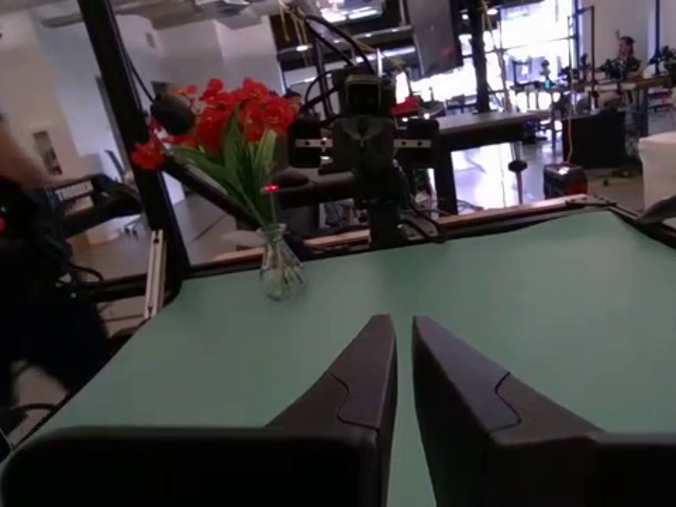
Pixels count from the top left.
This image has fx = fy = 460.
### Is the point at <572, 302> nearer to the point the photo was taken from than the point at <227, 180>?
Yep

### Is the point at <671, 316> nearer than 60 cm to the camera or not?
Yep

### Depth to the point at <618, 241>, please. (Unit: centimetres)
60.3 cm

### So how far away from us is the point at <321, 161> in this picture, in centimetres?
61.9 cm

